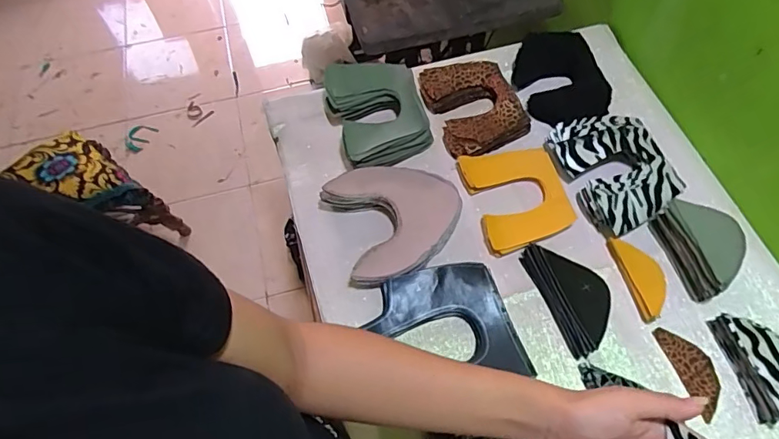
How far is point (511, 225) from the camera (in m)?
0.676
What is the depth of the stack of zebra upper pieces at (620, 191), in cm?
68.7
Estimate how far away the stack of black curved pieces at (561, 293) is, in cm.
61.5
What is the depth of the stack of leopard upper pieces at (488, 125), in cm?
77.1
